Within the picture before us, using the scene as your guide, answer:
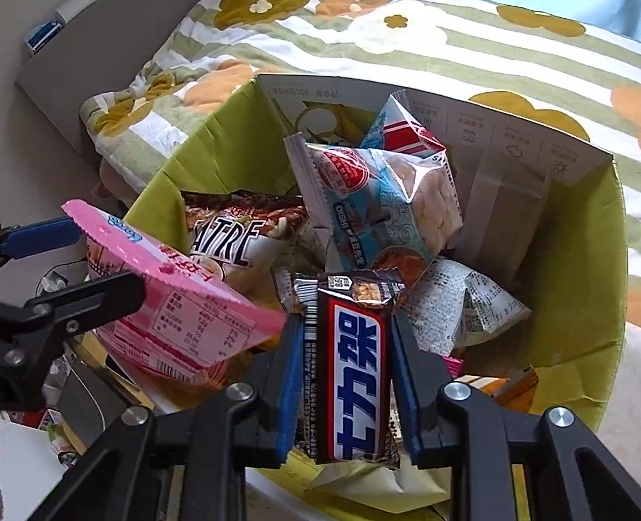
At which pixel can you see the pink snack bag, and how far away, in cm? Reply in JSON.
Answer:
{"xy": [173, 304], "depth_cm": 14.6}

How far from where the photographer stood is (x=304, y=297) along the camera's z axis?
0.115 metres

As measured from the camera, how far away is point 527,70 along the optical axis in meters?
0.597

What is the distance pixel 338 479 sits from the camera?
0.130 m

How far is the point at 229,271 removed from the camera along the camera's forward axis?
21.3cm

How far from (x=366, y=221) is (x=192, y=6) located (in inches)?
50.30

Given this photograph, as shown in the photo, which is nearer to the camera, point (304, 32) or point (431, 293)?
point (431, 293)

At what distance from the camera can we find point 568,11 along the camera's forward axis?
76.6cm

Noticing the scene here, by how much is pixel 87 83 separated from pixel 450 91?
1.040 meters

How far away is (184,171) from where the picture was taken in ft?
0.882

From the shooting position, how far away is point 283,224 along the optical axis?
219mm

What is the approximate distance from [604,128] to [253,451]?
30.34 inches

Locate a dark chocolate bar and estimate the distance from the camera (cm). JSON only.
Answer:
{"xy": [352, 372], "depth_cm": 10.5}

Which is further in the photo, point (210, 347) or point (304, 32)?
point (304, 32)

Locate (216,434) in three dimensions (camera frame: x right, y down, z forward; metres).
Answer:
(-0.023, 0.037, 0.066)

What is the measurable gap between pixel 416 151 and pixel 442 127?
2.42 inches

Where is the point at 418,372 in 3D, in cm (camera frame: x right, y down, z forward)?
(2.6, 3.0, 8.7)

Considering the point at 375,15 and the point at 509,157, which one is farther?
the point at 375,15

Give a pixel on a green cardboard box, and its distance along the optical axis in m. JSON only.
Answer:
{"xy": [594, 281], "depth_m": 0.150}

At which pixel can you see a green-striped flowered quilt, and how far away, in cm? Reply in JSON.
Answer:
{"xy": [543, 36], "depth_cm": 62.3}

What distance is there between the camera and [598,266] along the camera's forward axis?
15.0cm
